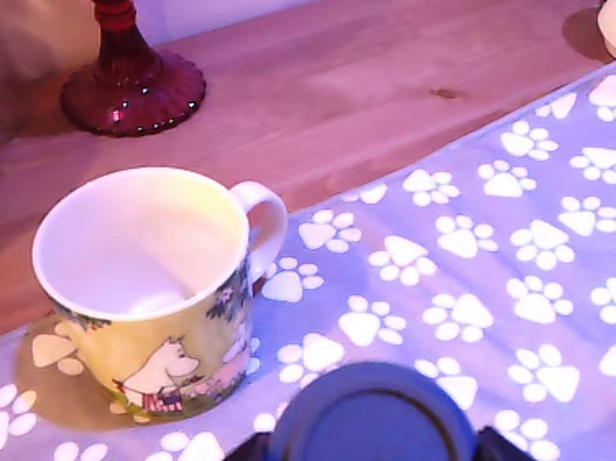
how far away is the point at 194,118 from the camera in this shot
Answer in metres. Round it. 0.48 metres
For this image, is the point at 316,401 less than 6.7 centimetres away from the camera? no
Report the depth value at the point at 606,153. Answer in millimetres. 443 millimetres
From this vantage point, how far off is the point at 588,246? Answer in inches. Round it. 15 inches
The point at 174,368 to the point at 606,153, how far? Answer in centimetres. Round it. 29 centimetres
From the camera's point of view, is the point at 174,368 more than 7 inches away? yes
